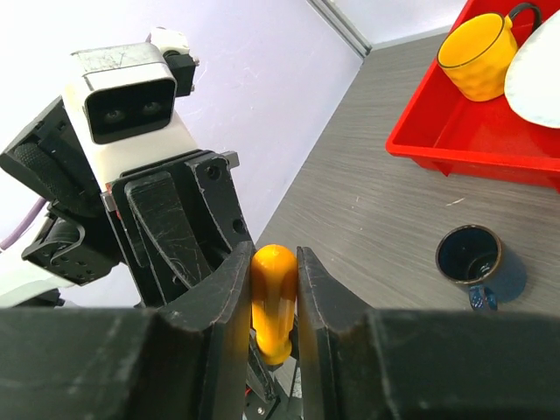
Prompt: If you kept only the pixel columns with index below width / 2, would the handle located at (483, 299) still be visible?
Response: No

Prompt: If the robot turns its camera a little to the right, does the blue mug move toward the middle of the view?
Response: Yes

